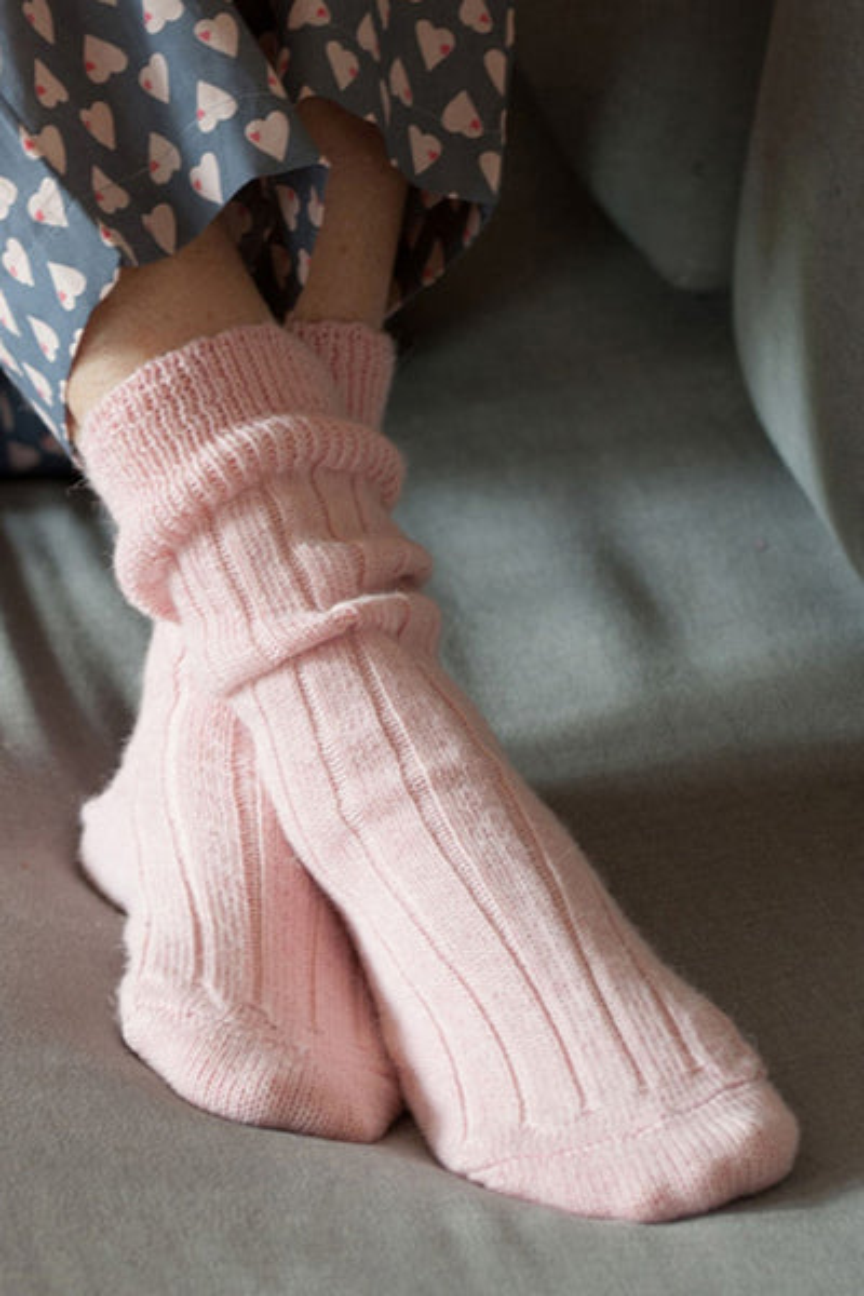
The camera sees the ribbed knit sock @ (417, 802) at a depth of 870 millimeters.
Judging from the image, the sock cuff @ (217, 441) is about 84 millimeters long.
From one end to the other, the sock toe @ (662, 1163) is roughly 99 millimeters.
